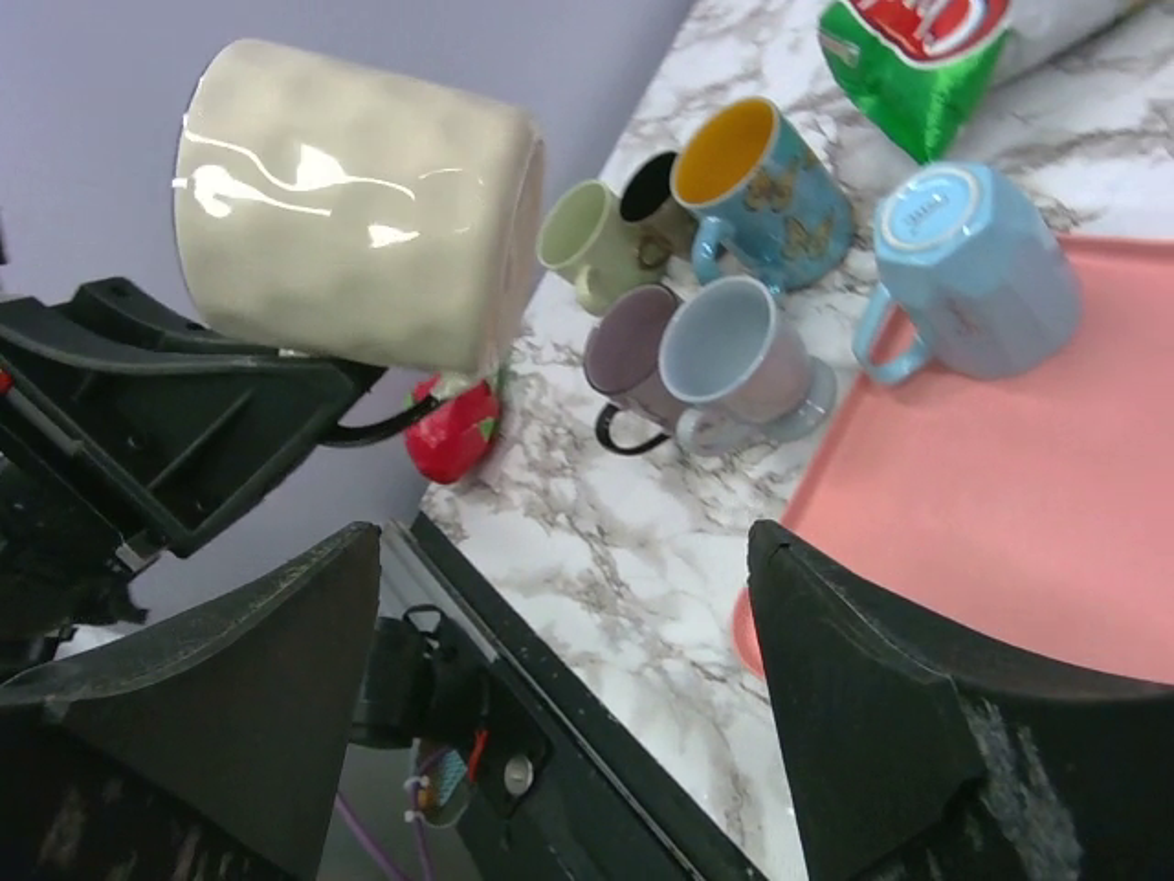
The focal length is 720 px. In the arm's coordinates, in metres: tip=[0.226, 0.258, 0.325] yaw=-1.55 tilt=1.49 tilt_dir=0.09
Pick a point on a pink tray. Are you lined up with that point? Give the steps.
Pink tray: pixel (1009, 503)
Where the gripper would land, going straight down: (1017, 750)
Offset right in the image ~ 0.035 m
Offset up in the image ~ 0.117 m
Image right, in the arm's axes = (cos(yaw), sin(yaw)) = (cos(-1.55), sin(-1.55)) = (0.021, -1.000)
Image up, in the arm's axes = (-sin(yaw), cos(yaw)) = (1.000, 0.021)
Move = offset right * image right + offset up * image up = 0.035 * (0.021, -1.000) + 0.117 * (1.000, 0.021) = (0.118, -0.033) m
Goal = tip + move = (0.226, 0.258) + (0.118, -0.033) = (0.344, 0.225) m
Length of the move = sqrt(0.118**2 + (-0.033)**2) = 0.123 m
Lined up (within 0.02 m)? 0.123 >= 0.02, so no
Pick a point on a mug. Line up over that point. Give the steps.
Mug: pixel (973, 265)
Where the gripper would land, going straight down: (1017, 750)
Offset right in the image ~ 0.073 m (measured parallel to the ground, though from here the point appears left of the landing spot)
Offset up in the image ~ 0.192 m
Image right, in the arm's axes = (cos(yaw), sin(yaw)) = (cos(-1.55), sin(-1.55)) = (0.021, -1.000)
Image up, in the arm's axes = (-sin(yaw), cos(yaw)) = (1.000, 0.021)
Move = offset right * image right + offset up * image up = 0.073 * (0.021, -1.000) + 0.192 * (1.000, 0.021) = (0.194, -0.069) m
Goal = tip + move = (0.226, 0.258) + (0.194, -0.069) = (0.420, 0.189) m
Length of the move = sqrt(0.194**2 + (-0.069)**2) = 0.206 m
Lined up already (within 0.02 m)? 0.206 >= 0.02, so no
